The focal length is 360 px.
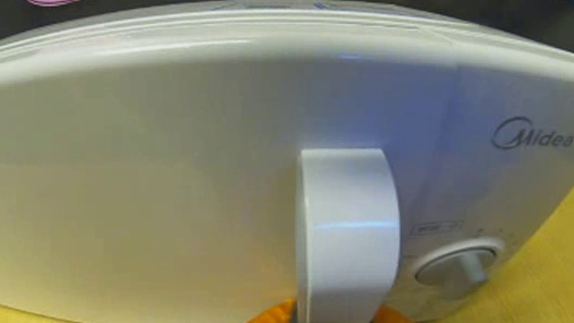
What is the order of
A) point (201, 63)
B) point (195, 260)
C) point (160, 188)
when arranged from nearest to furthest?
point (201, 63) < point (160, 188) < point (195, 260)

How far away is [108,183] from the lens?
106 mm

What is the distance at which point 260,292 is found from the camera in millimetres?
154

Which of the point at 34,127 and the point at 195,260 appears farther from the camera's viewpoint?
the point at 195,260

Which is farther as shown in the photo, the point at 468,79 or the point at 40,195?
the point at 40,195

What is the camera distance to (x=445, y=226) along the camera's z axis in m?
0.124

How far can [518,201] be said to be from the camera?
11.7cm

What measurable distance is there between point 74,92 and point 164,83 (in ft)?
0.093

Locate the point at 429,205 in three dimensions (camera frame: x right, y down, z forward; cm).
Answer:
(5.0, 1.7, 11.5)

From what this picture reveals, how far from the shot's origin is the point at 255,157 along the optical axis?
0.099 m

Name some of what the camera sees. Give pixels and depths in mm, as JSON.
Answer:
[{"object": "white upright door handle", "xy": [347, 253], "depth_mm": 83}, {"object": "round silver knob", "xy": [459, 266], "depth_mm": 135}, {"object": "white microwave oven", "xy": [156, 199], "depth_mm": 111}]

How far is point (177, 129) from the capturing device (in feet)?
0.304

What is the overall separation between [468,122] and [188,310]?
0.174m

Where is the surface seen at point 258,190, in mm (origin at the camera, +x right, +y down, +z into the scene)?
(-9, 10, 108)

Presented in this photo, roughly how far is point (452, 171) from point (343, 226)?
4.7cm

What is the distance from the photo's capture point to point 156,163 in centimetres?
10.0

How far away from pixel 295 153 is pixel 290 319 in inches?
2.96

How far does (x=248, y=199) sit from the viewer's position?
11.1 cm
